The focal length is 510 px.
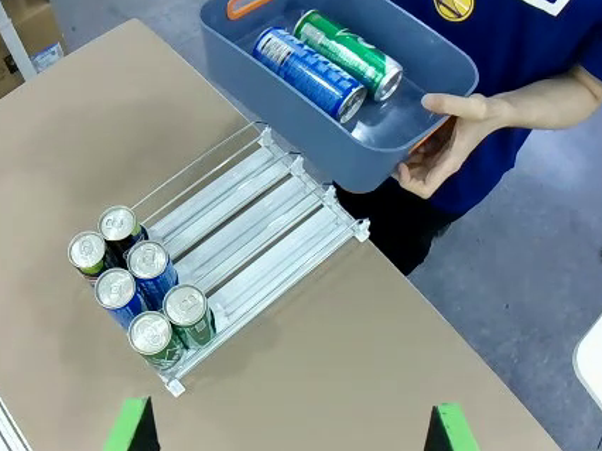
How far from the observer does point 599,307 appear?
172.9 centimetres

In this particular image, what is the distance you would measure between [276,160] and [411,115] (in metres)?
0.289

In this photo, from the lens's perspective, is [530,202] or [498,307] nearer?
[498,307]

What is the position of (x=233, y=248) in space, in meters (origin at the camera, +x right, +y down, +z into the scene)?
(-0.100, 0.033, 0.766)

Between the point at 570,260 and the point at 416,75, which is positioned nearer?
the point at 416,75

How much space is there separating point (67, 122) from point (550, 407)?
1674 mm

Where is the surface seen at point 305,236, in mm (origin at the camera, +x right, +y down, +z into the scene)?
(8, 17, 782)

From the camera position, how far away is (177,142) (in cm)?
85.3

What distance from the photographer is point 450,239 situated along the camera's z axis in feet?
5.932

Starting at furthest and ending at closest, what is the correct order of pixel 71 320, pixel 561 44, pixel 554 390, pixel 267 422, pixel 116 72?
1. pixel 554 390
2. pixel 116 72
3. pixel 71 320
4. pixel 267 422
5. pixel 561 44

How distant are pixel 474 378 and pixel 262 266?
0.355 m

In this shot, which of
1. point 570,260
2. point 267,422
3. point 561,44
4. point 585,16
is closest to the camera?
point 585,16

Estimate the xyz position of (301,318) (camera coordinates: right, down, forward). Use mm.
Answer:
(1, 132, 727)

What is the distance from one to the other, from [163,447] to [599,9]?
0.797 meters

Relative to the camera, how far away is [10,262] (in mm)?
738

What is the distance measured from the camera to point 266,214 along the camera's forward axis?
795 millimetres

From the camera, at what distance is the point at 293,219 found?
0.795 m

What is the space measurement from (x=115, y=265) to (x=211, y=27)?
336mm

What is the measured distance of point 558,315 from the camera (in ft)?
5.601

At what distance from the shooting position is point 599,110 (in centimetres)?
218.4

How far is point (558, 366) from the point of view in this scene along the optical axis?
1621 millimetres

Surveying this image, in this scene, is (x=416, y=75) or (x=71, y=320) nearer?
(x=416, y=75)

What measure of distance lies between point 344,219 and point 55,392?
1.660ft
